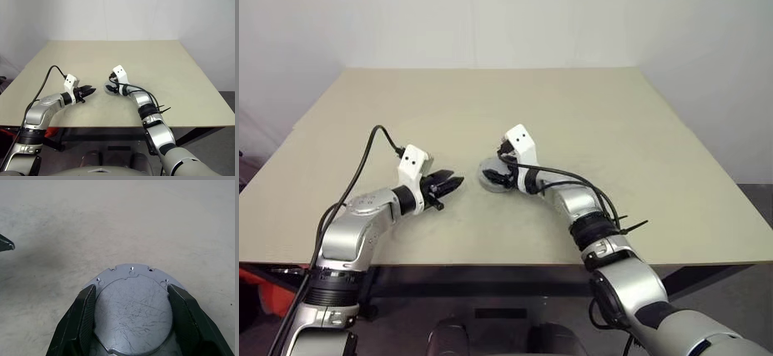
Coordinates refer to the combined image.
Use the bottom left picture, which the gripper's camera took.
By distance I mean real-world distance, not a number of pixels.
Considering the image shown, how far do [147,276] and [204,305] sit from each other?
59 mm

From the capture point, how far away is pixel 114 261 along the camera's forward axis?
6.32 inches

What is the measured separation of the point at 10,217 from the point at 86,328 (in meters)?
0.266

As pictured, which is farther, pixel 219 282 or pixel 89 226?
pixel 89 226

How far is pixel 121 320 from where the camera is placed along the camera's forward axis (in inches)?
3.46

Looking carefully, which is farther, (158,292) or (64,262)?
(64,262)

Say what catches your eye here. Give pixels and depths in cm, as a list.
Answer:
- flat grey lid (132, 308): 9.2 cm

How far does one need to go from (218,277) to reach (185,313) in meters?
0.089

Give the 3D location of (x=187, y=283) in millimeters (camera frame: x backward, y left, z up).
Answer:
(-136, -67, -15)

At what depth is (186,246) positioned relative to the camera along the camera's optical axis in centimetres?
16.8

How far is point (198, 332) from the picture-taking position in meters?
0.063

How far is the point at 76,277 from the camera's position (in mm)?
149

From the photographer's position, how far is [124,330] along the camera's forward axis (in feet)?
0.276

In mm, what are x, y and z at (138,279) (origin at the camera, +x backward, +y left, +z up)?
(-107, -16, -8)

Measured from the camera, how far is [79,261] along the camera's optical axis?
0.163 meters

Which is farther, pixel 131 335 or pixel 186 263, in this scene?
pixel 186 263

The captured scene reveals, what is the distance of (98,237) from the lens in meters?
0.189

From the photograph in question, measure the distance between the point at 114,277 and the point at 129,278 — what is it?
0.011 m
